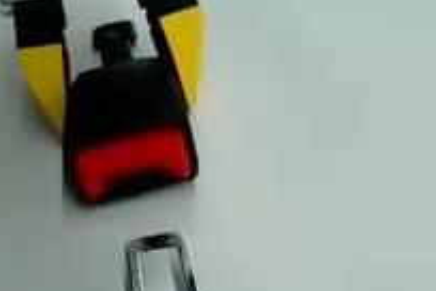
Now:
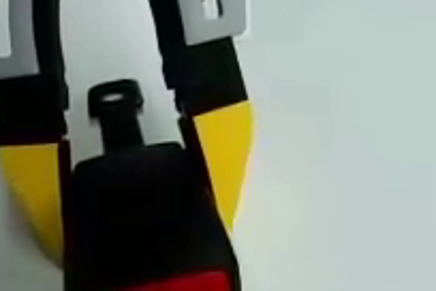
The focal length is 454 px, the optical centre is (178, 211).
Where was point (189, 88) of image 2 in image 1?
[155, 3]
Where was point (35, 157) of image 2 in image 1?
[45, 56]
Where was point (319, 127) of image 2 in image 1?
[282, 49]
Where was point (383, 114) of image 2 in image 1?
[341, 40]
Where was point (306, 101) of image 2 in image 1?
[274, 31]
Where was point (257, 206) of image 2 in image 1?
[224, 102]
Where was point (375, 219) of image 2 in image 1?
[323, 111]
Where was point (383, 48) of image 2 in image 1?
out of view
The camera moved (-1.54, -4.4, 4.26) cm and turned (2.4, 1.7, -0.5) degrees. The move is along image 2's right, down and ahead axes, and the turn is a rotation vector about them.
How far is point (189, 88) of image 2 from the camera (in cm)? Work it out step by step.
Same point in image 1: (155, 3)
Lens distortion: too large to triangulate
Depth ≈ 15.0 cm
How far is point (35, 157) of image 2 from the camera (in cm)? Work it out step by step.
Same point in image 1: (45, 56)
Lens distortion: too large to triangulate
Depth ≈ 14.5 cm
